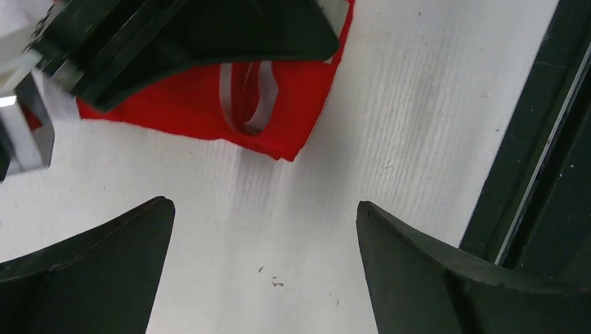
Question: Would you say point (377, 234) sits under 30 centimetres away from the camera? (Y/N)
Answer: Y

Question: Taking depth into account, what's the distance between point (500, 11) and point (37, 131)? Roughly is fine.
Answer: 24 centimetres

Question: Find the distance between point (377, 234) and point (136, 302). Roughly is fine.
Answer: 8 centimetres

